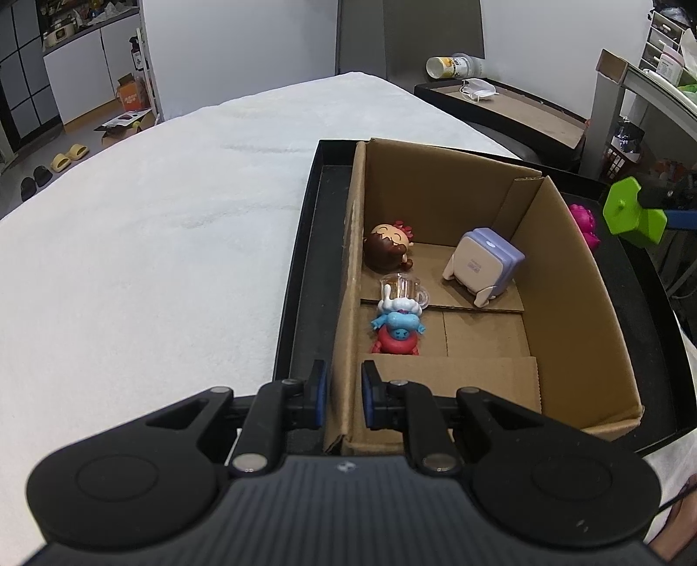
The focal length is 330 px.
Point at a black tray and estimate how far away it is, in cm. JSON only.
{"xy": [318, 295], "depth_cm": 26.4}
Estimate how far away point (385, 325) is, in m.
0.223
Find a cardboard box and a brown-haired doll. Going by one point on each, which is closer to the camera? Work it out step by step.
Cardboard box: pixel (545, 346), depth ≈ 21.1 cm
Brown-haired doll: pixel (386, 246), depth ≈ 24.9 cm
Compare the depths: 21.1 < 24.9
Closer: cardboard box
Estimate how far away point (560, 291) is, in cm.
19.5
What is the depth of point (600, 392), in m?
0.140
